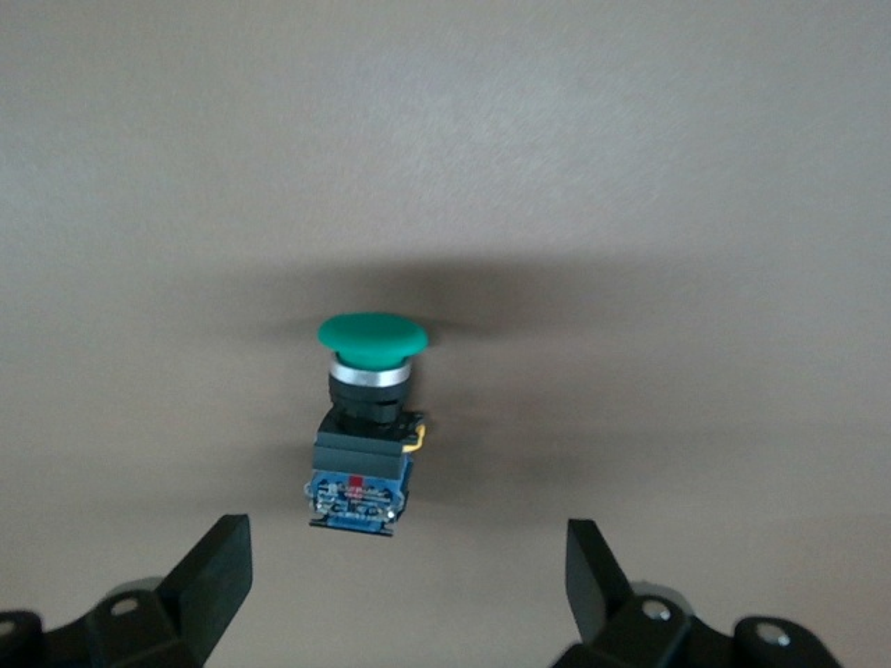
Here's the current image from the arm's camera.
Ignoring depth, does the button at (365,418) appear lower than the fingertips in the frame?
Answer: No.
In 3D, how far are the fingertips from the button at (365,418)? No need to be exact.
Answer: I estimate 5 cm.
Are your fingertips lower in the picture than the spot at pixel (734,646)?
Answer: No.
